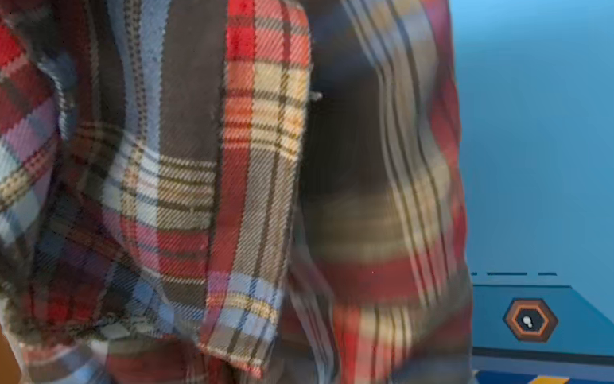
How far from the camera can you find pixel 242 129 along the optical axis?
12.3 cm

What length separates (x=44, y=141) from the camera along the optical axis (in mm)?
123

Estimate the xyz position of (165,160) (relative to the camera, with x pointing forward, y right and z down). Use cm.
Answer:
(12.4, -3.2, -0.7)

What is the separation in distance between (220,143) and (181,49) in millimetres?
21

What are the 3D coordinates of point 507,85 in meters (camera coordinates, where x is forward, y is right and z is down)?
(0.438, 0.163, -0.080)

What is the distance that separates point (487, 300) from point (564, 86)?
0.195 metres

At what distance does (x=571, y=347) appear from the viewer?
1.573 ft

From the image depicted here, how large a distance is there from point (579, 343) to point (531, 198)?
137mm

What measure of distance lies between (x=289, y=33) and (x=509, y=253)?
416 mm

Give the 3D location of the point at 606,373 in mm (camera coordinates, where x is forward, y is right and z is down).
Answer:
(471, 271, 154)

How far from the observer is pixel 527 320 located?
49.1cm

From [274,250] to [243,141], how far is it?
2.6 cm

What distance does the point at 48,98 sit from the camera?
12.5 centimetres

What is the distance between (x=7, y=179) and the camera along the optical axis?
0.118 meters

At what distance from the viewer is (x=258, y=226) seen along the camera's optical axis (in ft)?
0.423

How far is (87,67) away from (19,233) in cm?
3.9

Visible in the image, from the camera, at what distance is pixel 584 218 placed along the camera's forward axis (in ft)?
1.449

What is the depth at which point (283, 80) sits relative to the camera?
0.394ft
